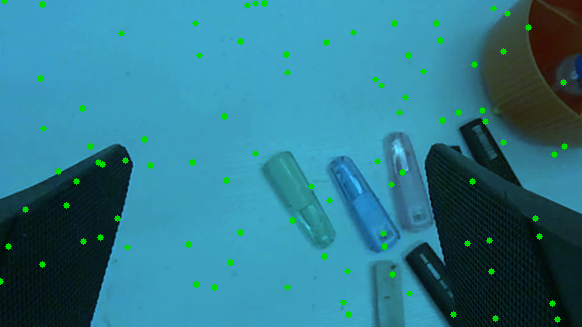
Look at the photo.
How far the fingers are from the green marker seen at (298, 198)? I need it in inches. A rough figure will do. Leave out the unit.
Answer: 10
